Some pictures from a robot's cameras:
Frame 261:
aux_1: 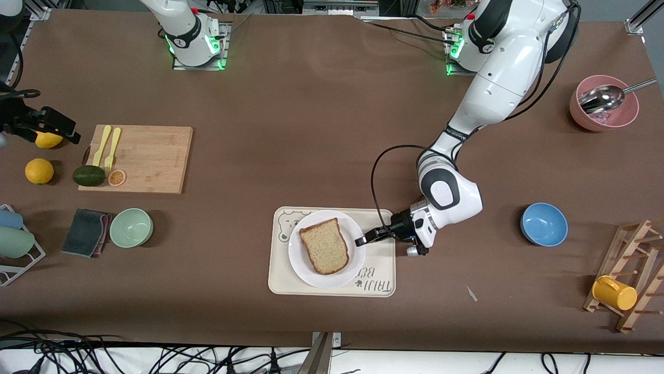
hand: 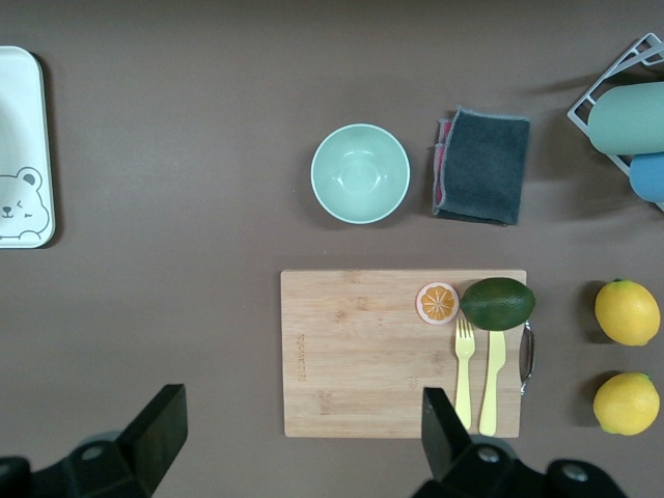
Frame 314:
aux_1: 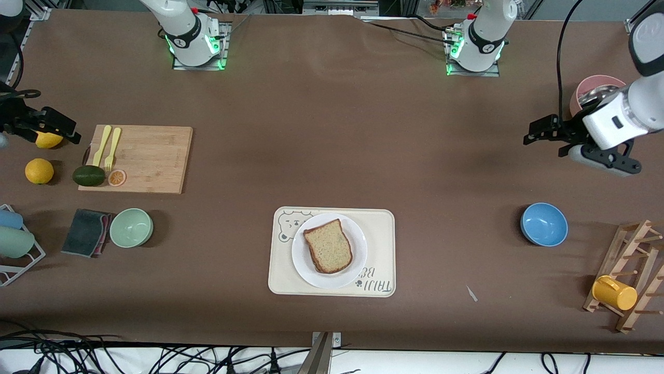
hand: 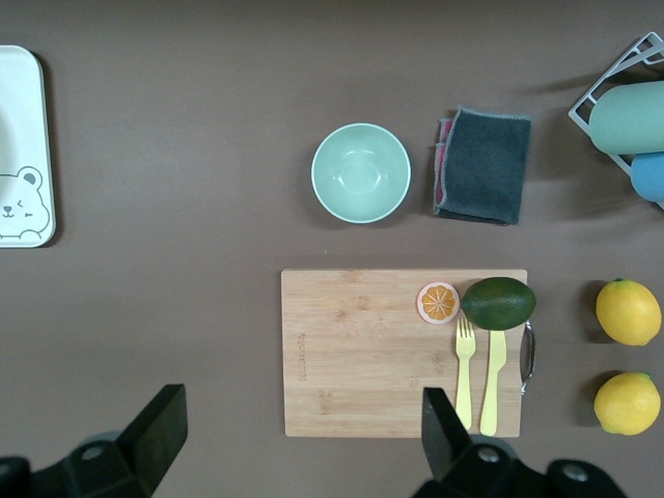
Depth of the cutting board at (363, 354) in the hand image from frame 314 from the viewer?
0.549 meters.
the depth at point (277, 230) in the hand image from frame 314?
0.549 meters.
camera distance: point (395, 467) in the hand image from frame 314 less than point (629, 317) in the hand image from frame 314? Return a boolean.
False
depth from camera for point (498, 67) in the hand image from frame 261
0.519 meters.
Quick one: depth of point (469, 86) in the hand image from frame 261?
0.523 meters.
